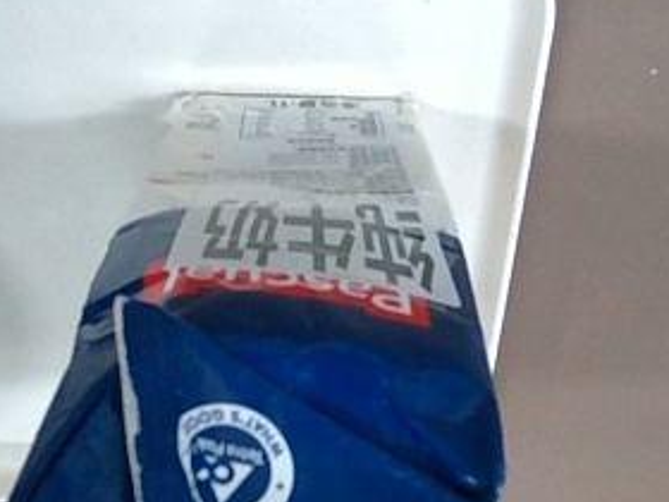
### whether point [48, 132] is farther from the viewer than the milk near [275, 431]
Yes.

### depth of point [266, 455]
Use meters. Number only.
0.117

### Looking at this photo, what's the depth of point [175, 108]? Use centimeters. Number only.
28.1

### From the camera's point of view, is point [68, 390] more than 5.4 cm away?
Yes.

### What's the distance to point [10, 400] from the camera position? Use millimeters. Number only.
332

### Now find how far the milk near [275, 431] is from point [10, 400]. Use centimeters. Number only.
24.1

